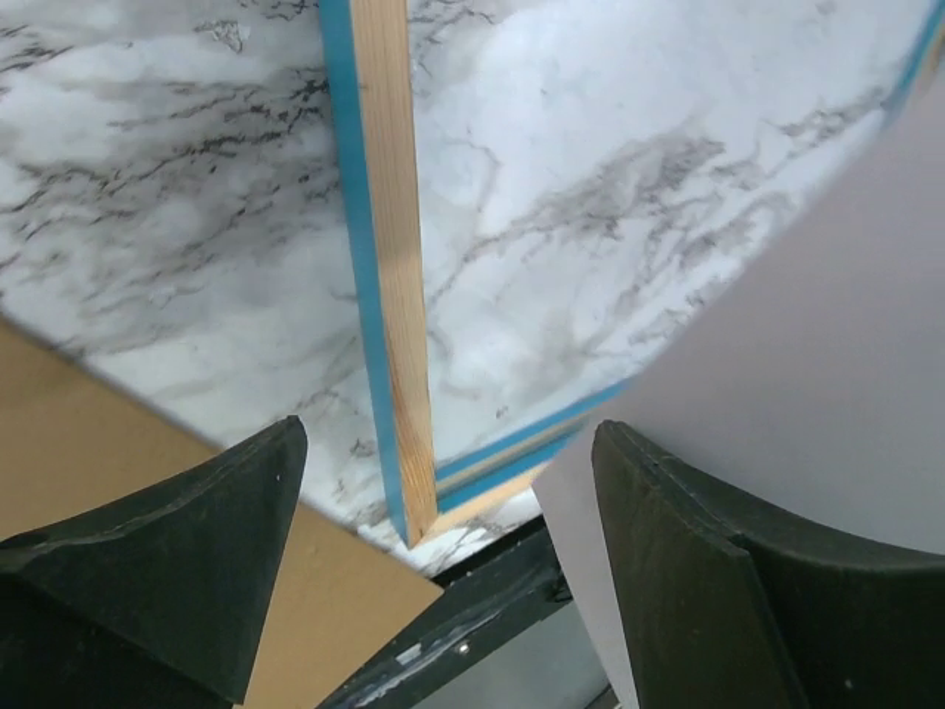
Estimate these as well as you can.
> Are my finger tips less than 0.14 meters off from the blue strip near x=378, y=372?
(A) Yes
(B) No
A
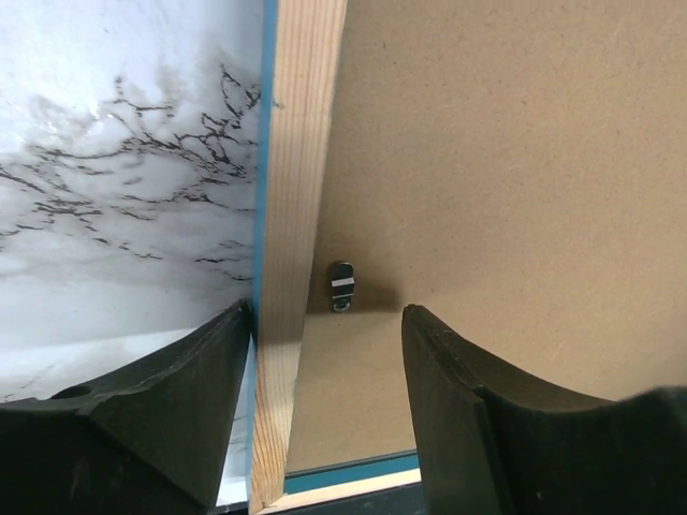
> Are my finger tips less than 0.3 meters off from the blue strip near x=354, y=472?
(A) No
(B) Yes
B
